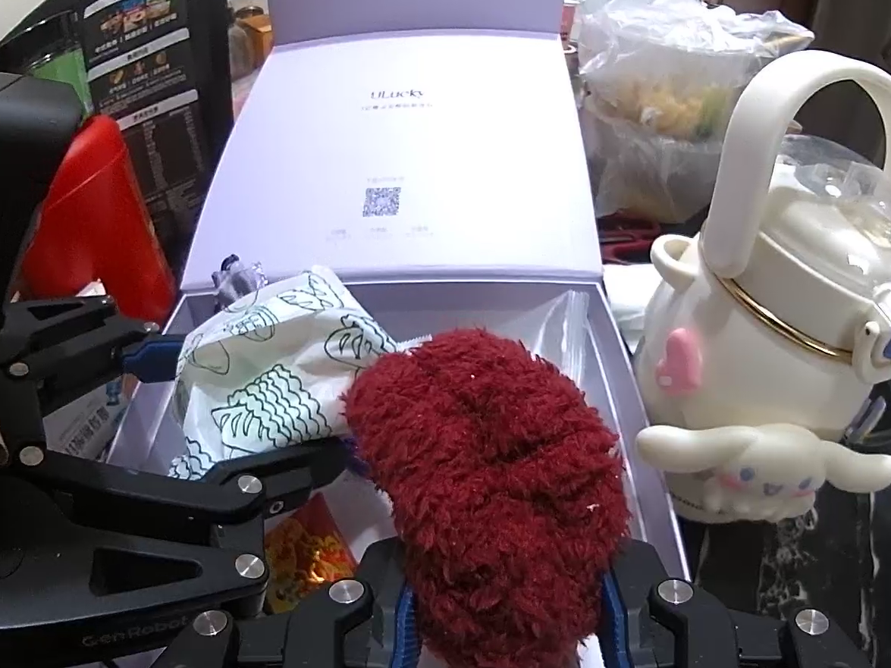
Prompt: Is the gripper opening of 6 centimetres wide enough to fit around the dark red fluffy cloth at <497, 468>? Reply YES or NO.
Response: YES

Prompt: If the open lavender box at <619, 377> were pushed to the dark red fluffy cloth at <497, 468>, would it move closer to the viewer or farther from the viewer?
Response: closer

